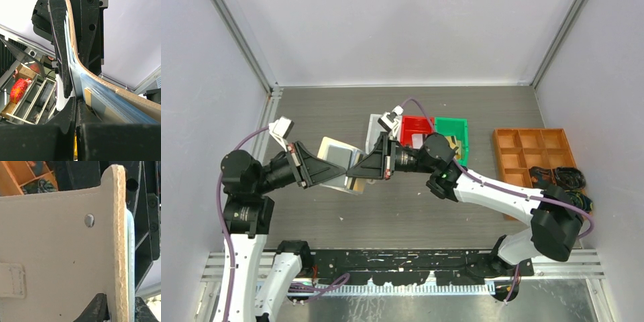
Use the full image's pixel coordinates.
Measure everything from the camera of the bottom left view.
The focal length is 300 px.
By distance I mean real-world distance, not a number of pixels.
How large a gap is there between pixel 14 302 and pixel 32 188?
559mm

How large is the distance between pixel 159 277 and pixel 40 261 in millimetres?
833

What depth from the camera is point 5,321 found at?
0.599 ft

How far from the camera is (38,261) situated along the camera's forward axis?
169mm

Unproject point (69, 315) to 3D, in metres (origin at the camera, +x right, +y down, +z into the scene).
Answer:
(-0.006, 0.040, 0.161)

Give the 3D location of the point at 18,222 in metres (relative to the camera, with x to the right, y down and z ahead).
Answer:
(-0.035, -0.011, 0.179)

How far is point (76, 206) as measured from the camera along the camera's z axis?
15.3 centimetres

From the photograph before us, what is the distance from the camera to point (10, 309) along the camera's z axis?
0.180 m

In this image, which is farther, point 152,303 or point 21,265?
point 152,303

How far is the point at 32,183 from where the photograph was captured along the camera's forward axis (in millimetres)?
716

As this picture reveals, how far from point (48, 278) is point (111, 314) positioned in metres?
0.064

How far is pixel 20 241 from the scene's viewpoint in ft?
0.577

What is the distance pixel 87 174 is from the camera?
0.188m

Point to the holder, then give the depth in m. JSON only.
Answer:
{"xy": [51, 258], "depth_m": 0.164}

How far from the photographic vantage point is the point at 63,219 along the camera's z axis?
158 millimetres
